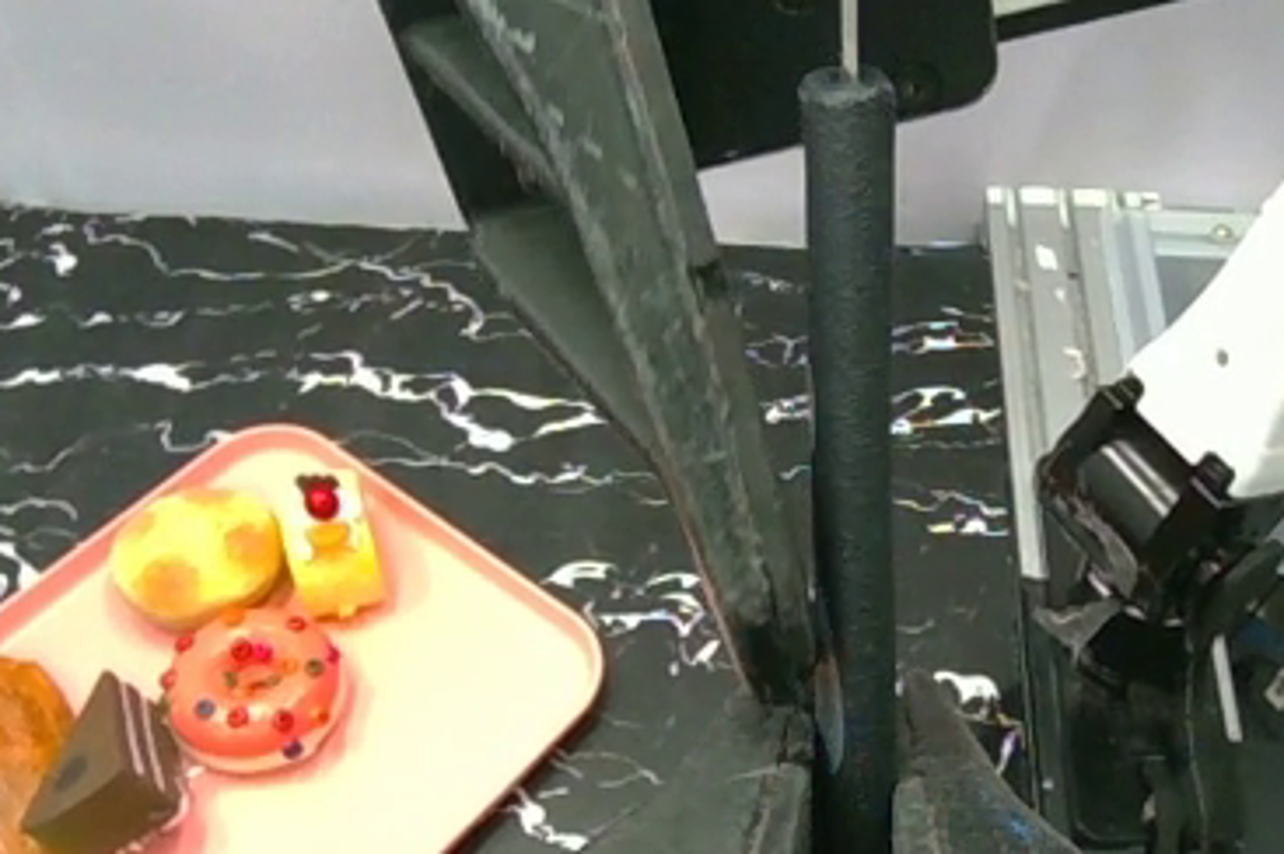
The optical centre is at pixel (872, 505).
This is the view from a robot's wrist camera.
Query: In millimeters, what is the displacement from the camera's optical center to the round bun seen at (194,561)? Use the axes x forward, y right, z down.
Result: [614, -276, 23]
